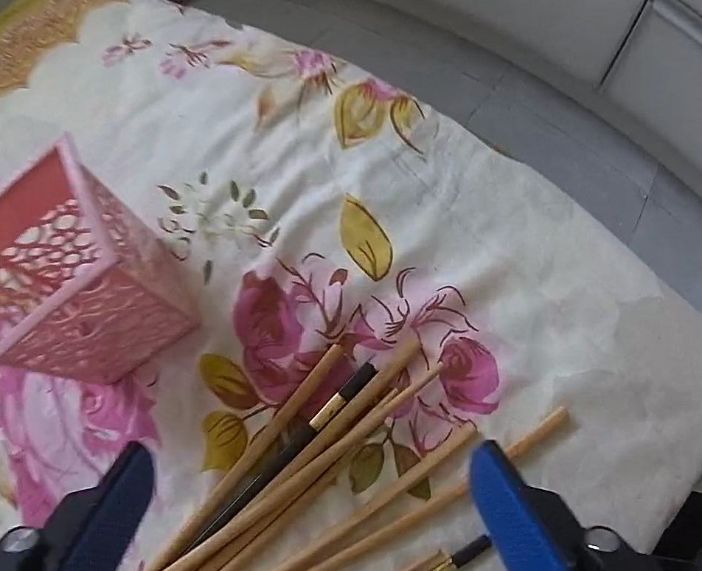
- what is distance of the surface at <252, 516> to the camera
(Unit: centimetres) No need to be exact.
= 19
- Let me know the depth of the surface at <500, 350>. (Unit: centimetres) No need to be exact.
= 22
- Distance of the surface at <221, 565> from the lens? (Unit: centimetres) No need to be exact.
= 19
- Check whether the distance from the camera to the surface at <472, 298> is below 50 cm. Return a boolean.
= True
